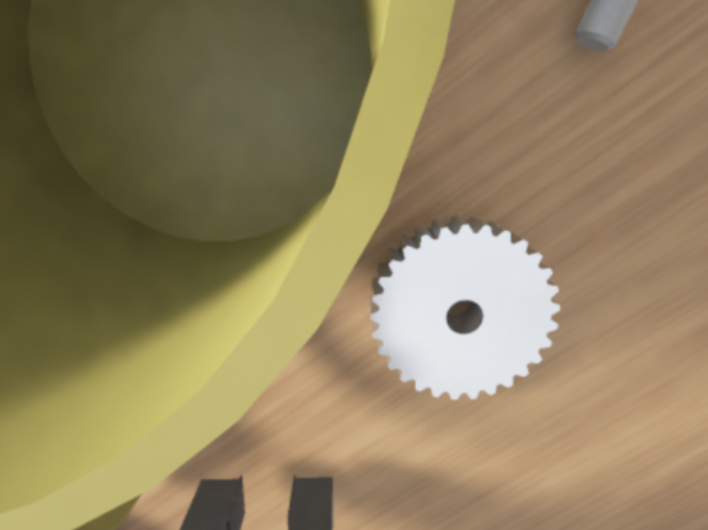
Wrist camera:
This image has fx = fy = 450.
Depth estimate for the gear at [474, 331], please. Measure in centimeters. Round it. Number only.
=> 12
Estimate depth: the mug at [159, 206]. Measure in centimeters. Round it. Number only.
=> 12
From where this photo was taken, how far away is the spot at [266, 503]? Measure in centimeters. Round it. Number only.
=> 15
Compute the norm of the vector from the spot at [577, 113] to the mug at [159, 206]. Measure in centimeters. Round it. Number only.
=> 11
